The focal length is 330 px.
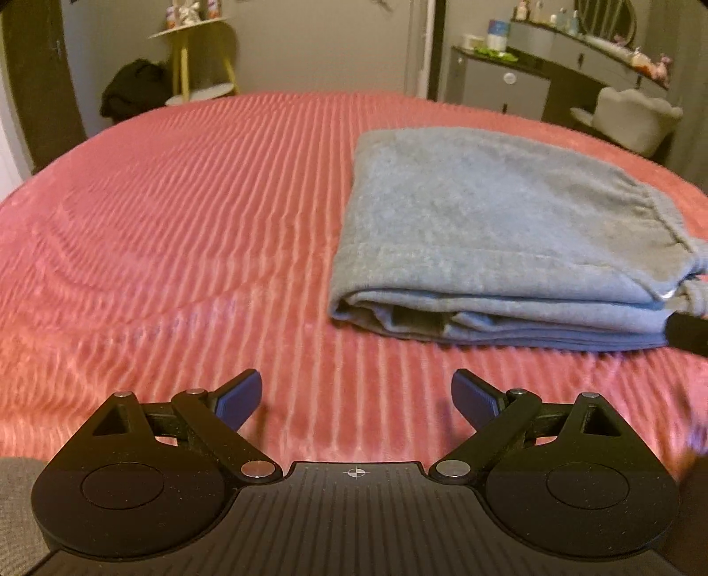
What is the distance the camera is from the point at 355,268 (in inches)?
7.76

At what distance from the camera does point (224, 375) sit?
0.180 m

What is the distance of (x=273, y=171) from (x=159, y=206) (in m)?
0.130

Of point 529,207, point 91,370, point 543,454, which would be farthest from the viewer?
point 529,207

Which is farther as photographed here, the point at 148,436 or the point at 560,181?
the point at 560,181

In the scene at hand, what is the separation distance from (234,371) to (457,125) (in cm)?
45.3

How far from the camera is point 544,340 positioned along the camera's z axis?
197 mm

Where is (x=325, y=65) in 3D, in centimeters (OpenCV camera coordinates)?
(-19.3, -131.3, 152.0)

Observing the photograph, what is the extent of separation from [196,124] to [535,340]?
21.97 inches

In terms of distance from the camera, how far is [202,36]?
1.310 meters

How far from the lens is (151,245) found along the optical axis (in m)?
0.255

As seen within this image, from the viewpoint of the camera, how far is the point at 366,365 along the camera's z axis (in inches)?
7.53

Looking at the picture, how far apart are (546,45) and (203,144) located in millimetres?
1463

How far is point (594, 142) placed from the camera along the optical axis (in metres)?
0.496

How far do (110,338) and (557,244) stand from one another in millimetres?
325

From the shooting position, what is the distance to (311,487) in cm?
5.8

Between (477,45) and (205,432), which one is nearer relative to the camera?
(205,432)

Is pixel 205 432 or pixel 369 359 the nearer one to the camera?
pixel 205 432

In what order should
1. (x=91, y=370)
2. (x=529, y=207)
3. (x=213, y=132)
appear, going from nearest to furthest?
(x=91, y=370), (x=529, y=207), (x=213, y=132)

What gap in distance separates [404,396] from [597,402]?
114 millimetres

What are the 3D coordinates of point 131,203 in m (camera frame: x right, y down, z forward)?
(-0.263, -0.111, 0.304)

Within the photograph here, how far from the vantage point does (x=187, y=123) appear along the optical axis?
45.5cm

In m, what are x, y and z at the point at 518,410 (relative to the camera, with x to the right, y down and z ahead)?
(0.047, 0.033, 0.086)
